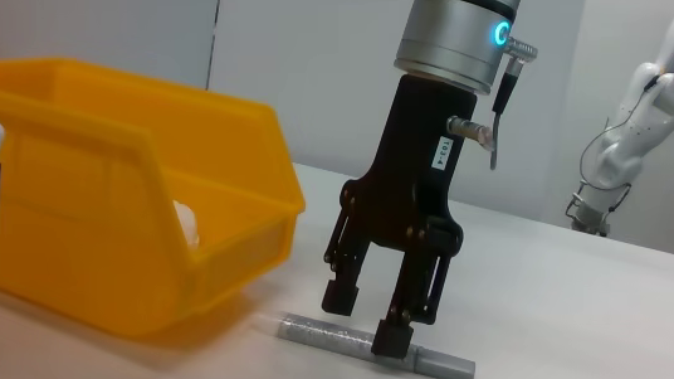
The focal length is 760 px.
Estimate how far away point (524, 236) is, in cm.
72.5
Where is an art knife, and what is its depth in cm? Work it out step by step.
Position in the image: (444, 367)
Edge pixels: (256, 318), (475, 375)
Span in the image = √((475 - 256)² + (375 - 318)²) = 226 px
True span ≈ 13.2 cm
Distance from the camera = focal length · true span / span in the image = 760 · 13.2 / 226 = 44.4 cm
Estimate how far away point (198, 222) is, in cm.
52.2
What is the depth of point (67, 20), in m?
0.645
